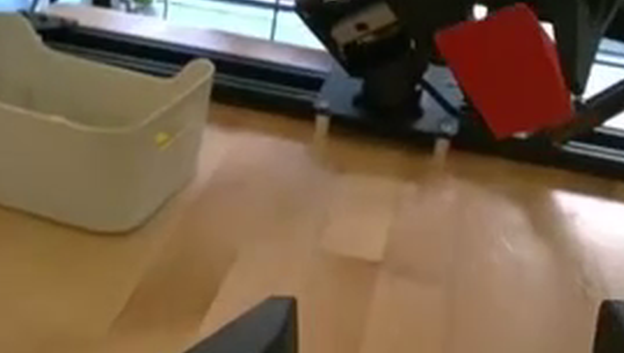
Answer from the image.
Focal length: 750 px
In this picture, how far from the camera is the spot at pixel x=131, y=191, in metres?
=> Around 0.499 m.
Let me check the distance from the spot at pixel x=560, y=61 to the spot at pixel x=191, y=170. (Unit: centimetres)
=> My estimate is 36.2 cm.
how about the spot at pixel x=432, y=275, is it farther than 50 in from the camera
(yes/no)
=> no
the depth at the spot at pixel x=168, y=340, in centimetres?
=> 43.8 cm.
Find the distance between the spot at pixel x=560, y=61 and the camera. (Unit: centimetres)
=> Approximately 27.5 cm.
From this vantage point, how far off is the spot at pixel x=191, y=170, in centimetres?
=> The camera is 58.5 cm from the spot at pixel x=191, y=170.
